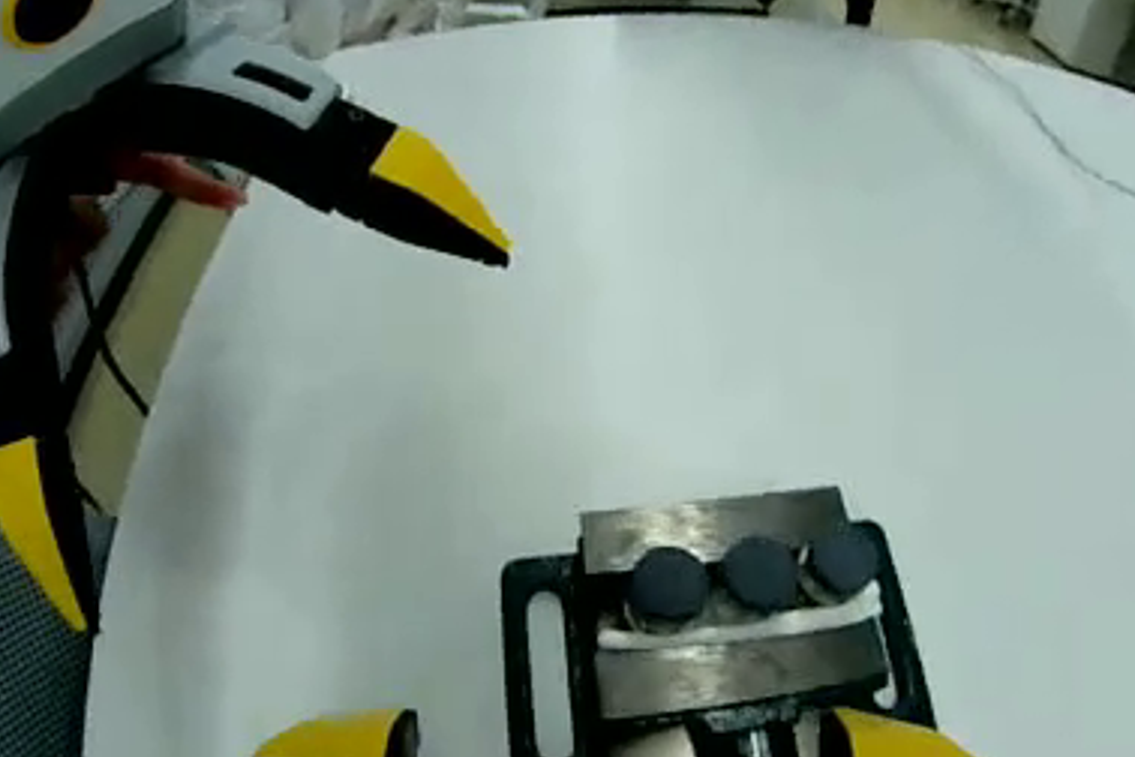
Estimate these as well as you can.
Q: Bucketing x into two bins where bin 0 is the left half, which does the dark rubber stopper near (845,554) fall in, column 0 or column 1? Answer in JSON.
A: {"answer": "column 1"}
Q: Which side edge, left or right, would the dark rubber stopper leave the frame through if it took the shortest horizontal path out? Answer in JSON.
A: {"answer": "right"}
